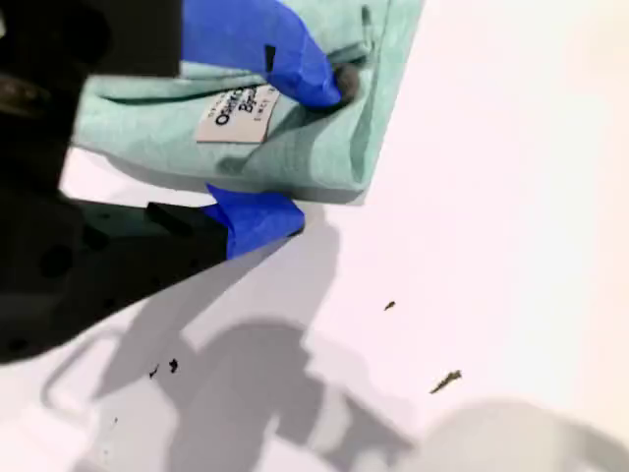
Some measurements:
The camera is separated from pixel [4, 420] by 14.3 centimetres.
